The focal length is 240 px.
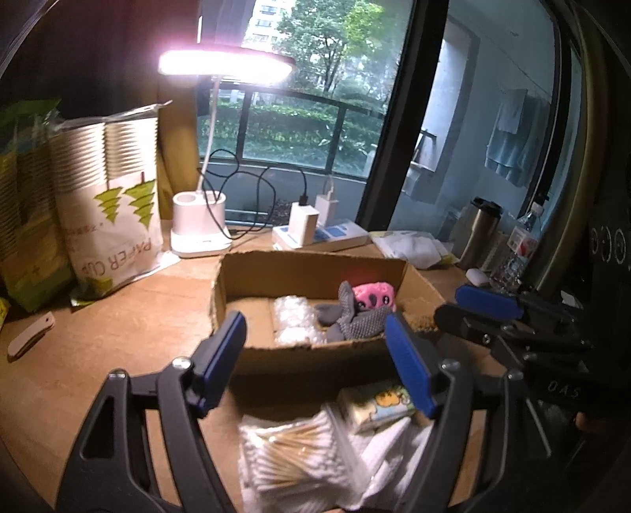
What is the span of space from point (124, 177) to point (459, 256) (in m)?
0.65

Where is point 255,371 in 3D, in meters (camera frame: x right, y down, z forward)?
(-0.054, 0.110, 0.205)

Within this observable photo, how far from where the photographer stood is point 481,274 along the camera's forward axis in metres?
0.45

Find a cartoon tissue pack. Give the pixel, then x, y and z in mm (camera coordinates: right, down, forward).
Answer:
(379, 407), at (59, 136, 179)

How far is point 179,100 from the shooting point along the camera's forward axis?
0.28 m

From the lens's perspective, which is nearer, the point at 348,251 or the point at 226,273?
the point at 226,273

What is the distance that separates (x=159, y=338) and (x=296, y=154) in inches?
19.10

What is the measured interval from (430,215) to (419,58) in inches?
79.48

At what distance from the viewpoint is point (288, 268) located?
29.6 centimetres

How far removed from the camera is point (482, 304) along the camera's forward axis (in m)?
0.15

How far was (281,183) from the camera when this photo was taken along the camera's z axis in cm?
57.4

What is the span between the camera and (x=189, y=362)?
0.231 feet

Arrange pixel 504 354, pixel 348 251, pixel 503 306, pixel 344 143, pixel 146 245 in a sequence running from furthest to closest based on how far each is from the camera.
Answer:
pixel 344 143 > pixel 348 251 > pixel 146 245 > pixel 503 306 > pixel 504 354

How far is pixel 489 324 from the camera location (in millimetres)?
108

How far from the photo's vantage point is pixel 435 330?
22.8 cm

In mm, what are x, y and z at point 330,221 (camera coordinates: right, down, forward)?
(34, -64, 474)

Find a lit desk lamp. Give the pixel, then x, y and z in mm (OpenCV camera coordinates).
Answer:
(201,225), at (-181, -47, 362)

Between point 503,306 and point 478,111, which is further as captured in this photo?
point 478,111

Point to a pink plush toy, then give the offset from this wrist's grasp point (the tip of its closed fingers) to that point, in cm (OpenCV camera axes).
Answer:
[375, 296], offset (8.1, 2.0, 17.5)

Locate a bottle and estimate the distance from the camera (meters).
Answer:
[521,245], 0.380 meters

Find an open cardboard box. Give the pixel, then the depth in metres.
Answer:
[312,268], 0.304 metres

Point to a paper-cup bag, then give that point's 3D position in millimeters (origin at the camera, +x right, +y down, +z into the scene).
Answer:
[111,213], at (-224, -45, 196)

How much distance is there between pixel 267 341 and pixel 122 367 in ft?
0.55
